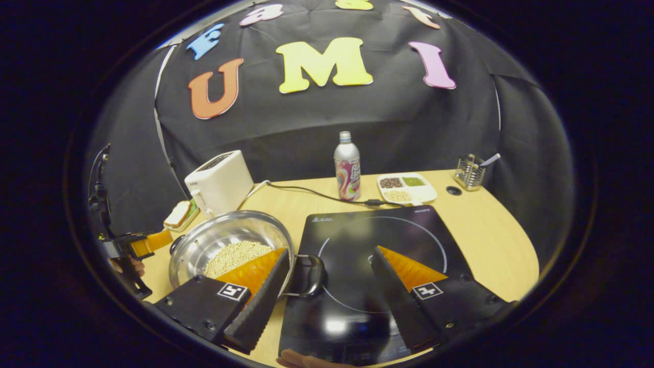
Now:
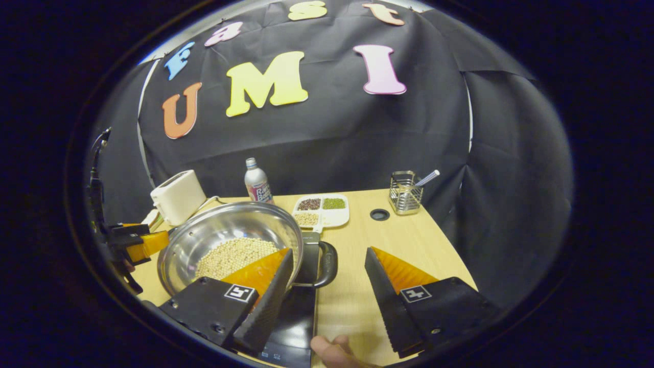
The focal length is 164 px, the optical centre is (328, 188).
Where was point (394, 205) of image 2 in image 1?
[462, 183]
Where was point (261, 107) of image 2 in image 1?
[323, 85]
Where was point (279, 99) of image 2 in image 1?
[343, 79]
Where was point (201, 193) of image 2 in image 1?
[249, 178]
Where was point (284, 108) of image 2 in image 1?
[347, 89]
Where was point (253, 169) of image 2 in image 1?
[347, 143]
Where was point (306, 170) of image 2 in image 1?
[371, 151]
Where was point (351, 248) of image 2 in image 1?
[450, 217]
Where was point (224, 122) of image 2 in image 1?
[275, 99]
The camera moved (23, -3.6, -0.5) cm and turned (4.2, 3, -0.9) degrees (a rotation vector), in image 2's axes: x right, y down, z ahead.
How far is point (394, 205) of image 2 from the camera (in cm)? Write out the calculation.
Same point in image 1: (462, 183)
Lens distortion: too large to triangulate
Depth by eye ~ 41.9 cm
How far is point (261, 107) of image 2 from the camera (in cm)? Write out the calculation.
Same point in image 1: (323, 85)
Lens distortion: too large to triangulate
Depth by eye ~ 54.8 cm
